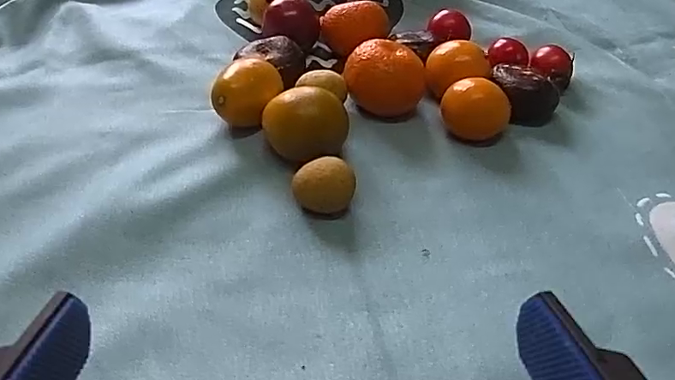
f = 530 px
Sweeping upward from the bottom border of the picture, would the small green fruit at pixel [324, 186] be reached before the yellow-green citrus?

yes

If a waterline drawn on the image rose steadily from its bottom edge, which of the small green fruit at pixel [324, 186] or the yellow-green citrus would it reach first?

the small green fruit

